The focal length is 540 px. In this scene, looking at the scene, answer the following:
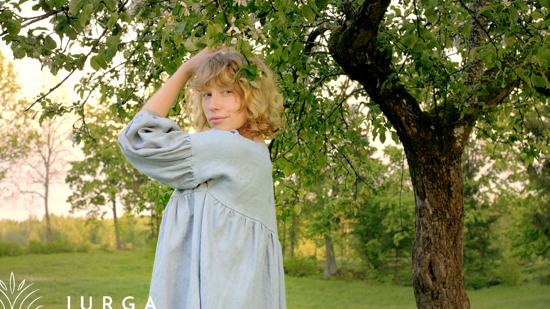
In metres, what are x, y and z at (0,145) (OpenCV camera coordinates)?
(-10.22, -0.34, 20.52)

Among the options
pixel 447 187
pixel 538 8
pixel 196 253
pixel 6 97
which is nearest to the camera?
pixel 196 253

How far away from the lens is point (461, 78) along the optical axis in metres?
4.33

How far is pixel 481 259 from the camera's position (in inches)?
799

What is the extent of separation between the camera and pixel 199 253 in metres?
1.91

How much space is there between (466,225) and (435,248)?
16164mm

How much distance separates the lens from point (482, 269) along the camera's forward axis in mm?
20293

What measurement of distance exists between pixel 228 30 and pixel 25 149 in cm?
2112

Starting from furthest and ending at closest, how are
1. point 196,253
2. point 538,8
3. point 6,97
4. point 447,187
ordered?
point 6,97, point 447,187, point 538,8, point 196,253

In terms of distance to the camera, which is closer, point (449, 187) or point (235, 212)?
point (235, 212)

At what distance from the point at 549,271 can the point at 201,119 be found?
76.7 ft

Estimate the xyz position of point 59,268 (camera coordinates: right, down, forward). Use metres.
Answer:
(-8.23, 4.37, 20.95)

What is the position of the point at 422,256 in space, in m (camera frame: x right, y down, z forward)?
(1.08, 0.75, 3.93)

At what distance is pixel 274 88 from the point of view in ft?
7.55

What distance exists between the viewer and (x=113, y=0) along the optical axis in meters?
2.19

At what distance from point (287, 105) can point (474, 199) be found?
632 inches

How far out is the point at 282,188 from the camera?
496 cm

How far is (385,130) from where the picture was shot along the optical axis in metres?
4.21

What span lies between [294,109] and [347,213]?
15.5 meters

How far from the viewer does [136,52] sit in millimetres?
3803

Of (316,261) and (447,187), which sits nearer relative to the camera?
(447,187)

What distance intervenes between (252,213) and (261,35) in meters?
0.67
